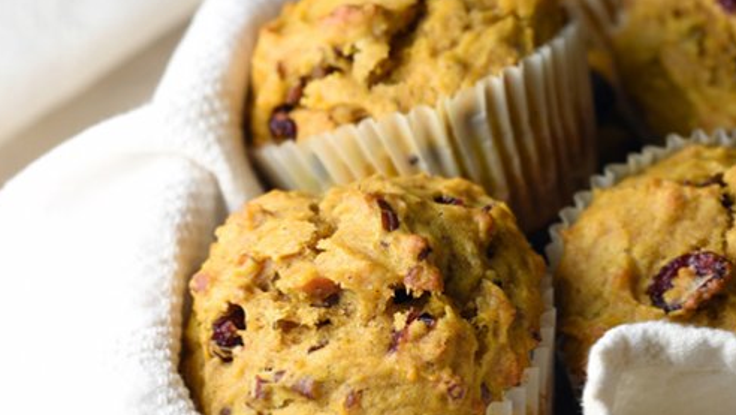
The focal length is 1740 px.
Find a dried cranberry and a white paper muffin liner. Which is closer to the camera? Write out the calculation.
Dried cranberry: at (693, 288), depth ~ 33.0 cm
White paper muffin liner: at (468, 138), depth ~ 36.4 cm
Compare the depths: 33.0 < 36.4
Closer to the camera: dried cranberry
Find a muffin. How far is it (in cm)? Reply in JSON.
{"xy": [374, 348], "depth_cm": 31.3}
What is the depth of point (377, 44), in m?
0.362
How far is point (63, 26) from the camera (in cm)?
42.4
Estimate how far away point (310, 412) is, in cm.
31.4
